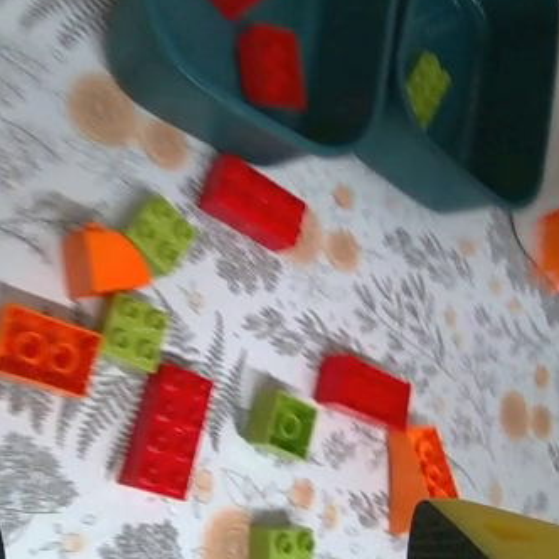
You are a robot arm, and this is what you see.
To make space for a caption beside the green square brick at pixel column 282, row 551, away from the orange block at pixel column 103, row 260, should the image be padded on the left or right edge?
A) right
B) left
A) right
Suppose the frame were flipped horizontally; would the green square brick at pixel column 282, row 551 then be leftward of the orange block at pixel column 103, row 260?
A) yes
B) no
A) yes
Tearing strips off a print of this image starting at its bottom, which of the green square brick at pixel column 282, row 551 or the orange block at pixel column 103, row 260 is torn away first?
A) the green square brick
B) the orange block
A) the green square brick
